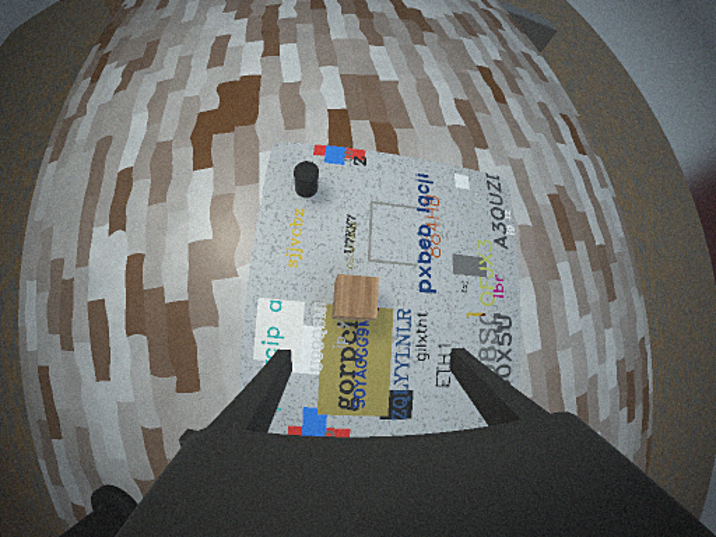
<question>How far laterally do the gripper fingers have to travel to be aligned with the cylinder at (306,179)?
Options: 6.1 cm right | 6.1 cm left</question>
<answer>6.1 cm left</answer>
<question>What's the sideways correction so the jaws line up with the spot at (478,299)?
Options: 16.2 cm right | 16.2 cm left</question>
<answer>16.2 cm right</answer>
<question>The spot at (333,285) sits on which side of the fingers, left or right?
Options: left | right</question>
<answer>left</answer>
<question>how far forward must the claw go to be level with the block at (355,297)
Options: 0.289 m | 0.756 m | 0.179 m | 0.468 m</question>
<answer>0.179 m</answer>
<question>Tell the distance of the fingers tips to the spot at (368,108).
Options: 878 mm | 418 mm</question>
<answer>418 mm</answer>
